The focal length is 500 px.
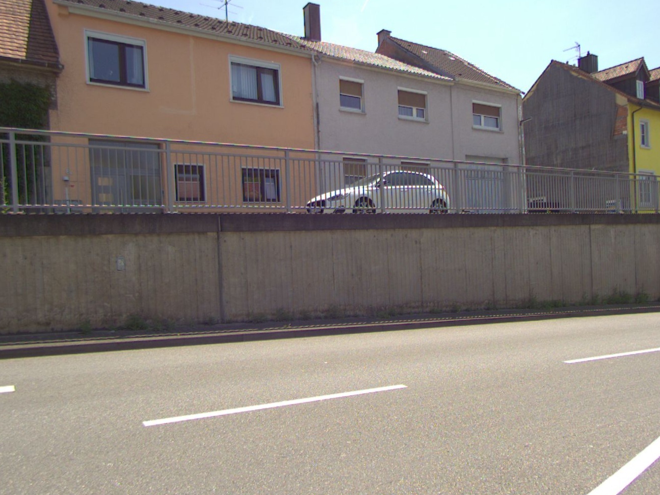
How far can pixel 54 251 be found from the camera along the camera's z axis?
7918mm

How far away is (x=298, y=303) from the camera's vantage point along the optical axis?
10306mm

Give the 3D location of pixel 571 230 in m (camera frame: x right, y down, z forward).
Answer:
(7.34, -0.48, 15.41)

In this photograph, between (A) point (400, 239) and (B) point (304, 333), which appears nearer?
(B) point (304, 333)

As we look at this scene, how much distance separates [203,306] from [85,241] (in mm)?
2312

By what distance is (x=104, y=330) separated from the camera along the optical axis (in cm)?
810

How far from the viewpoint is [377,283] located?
37.4 feet

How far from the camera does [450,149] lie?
23.3 meters

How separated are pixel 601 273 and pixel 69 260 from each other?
15322mm

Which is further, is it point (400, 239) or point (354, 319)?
point (400, 239)

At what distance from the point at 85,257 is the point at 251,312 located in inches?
125

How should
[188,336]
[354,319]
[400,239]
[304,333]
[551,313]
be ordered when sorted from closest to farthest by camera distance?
[188,336], [304,333], [354,319], [400,239], [551,313]

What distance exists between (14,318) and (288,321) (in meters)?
4.71

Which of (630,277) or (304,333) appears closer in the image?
(304,333)

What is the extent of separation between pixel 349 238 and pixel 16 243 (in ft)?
20.7

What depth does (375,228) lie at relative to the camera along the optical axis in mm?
11415

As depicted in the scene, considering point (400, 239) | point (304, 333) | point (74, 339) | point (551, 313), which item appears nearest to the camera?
point (74, 339)

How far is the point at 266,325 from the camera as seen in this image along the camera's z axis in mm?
9199

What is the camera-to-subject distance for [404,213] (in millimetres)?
11726

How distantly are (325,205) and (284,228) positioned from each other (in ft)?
7.97

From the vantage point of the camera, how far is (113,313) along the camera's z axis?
8.37 metres

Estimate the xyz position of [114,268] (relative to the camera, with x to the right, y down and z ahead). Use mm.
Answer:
(-3695, 341, 8389)

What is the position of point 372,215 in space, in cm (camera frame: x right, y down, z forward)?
(95, -69, 1125)
